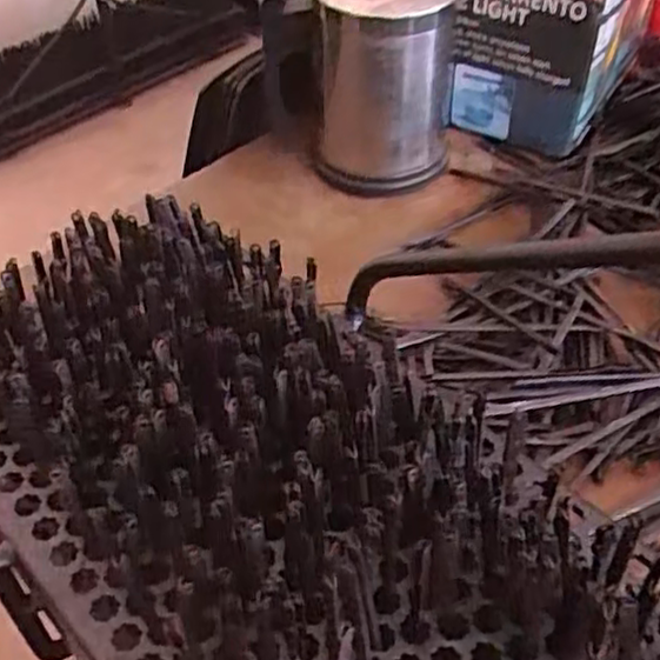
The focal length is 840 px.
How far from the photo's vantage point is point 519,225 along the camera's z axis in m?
0.475

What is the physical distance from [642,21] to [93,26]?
1.199m

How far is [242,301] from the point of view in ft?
0.915

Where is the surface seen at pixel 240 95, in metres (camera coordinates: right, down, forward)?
(-0.054, -0.142, 0.512)

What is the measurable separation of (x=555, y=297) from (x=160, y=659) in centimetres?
26.1

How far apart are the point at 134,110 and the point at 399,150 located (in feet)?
3.993

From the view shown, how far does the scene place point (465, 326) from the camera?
0.413 m

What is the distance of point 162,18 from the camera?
4.917 ft

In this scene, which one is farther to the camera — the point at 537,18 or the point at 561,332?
the point at 537,18

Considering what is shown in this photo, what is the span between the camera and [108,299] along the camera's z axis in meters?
0.283

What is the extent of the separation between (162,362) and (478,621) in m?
0.119

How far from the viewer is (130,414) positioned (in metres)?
0.248

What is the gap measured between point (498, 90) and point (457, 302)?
145mm

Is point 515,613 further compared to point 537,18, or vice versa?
point 537,18

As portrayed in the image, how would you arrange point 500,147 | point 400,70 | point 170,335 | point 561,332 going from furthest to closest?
point 500,147 > point 400,70 > point 561,332 > point 170,335

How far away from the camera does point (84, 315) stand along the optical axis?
10.91 inches

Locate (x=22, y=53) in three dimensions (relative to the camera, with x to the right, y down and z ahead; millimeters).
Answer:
(-555, -499, 1517)

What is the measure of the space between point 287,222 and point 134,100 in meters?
1.175

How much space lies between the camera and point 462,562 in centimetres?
24.7

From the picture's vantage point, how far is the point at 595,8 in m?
0.435

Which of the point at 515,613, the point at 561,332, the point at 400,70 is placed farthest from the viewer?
the point at 400,70

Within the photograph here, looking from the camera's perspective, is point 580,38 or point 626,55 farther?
point 626,55

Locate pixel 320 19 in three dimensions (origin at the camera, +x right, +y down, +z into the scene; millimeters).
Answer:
(-5, -166, 453)
